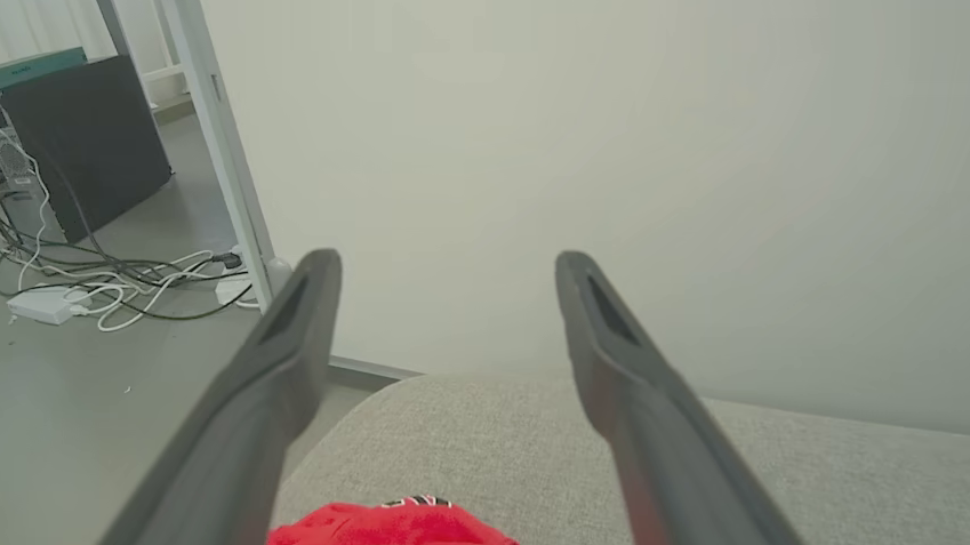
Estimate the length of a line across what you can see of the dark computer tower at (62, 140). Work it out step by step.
Physical size ~ 43.8 cm
Edges: (42, 76), (92, 230)
Apparent size = sqrt((92 - 42)**2 + (230 - 76)**2) = 162 px
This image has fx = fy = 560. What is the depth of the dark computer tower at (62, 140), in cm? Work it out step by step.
Distance from the camera = focal length * physical size / apparent size = 560 * 43.8 / 162 = 151.4 cm
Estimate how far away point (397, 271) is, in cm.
70.4
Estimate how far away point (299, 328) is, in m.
0.08
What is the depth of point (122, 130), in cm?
167.4
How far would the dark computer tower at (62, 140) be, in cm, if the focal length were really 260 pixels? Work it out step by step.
Distance from the camera = focal length * physical size / apparent size = 260 * 43.8 / 162 = 70.3 cm
